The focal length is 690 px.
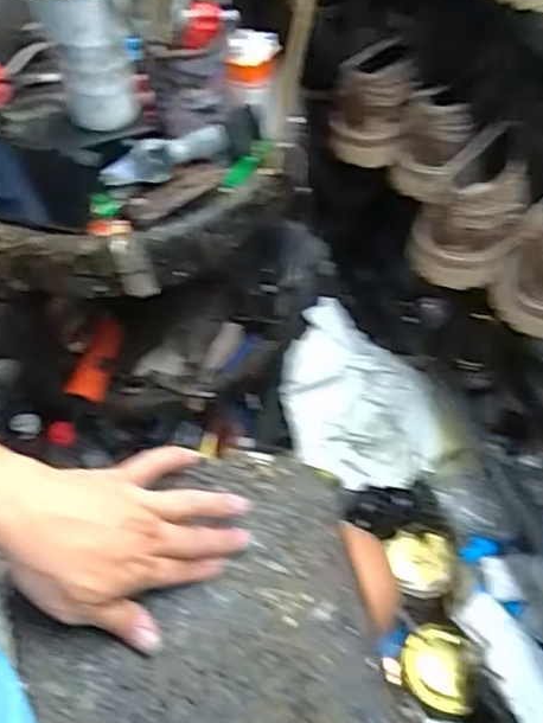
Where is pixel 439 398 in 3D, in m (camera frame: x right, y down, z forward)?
(0.226, 0.050, 0.935)

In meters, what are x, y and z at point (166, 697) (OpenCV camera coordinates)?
(-0.069, 0.221, 0.450)

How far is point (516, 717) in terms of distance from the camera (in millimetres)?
774

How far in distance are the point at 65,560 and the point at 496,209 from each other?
44.6 centimetres

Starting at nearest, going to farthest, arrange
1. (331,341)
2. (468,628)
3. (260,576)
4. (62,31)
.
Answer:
(260,576), (62,31), (468,628), (331,341)

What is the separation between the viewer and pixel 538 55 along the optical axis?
515mm

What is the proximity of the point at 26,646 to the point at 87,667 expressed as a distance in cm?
4.3

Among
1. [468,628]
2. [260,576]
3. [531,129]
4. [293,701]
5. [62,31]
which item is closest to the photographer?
[293,701]

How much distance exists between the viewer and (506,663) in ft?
2.640

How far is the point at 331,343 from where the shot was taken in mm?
969

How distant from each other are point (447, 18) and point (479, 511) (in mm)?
564

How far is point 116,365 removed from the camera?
0.858m

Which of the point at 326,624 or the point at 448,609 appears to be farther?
the point at 448,609

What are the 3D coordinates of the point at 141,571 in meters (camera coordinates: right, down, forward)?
(-0.085, 0.138, 0.451)

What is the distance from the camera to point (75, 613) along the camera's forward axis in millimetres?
431

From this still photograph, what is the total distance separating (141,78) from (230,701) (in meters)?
0.609

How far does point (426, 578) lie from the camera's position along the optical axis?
90.2 centimetres

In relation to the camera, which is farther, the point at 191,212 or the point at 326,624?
the point at 191,212

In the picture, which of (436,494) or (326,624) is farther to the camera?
(436,494)

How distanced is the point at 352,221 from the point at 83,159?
0.521m

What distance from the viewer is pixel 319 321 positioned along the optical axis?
1.000 m

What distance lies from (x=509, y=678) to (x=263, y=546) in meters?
0.439

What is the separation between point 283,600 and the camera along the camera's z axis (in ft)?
1.686
